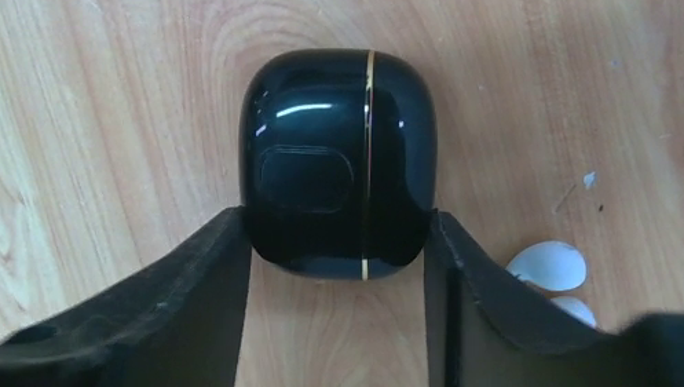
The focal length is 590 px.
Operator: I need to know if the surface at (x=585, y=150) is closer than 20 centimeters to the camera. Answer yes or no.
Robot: Yes.
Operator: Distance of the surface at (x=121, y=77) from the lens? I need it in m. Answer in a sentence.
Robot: Measured from the camera, the surface at (x=121, y=77) is 0.148 meters away.
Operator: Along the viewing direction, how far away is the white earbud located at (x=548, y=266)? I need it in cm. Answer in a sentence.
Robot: The white earbud located at (x=548, y=266) sits 14.5 centimeters from the camera.
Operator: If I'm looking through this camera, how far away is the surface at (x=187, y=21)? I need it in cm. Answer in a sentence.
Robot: Relative to the camera, the surface at (x=187, y=21) sits at a depth of 14.3 centimeters.
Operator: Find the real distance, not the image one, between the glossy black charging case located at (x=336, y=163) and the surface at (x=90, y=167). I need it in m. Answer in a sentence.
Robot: Going straight from the glossy black charging case located at (x=336, y=163) to the surface at (x=90, y=167) covers 0.071 meters.
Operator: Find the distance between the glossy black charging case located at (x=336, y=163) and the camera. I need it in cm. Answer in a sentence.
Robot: The glossy black charging case located at (x=336, y=163) has a depth from the camera of 12.6 centimeters.
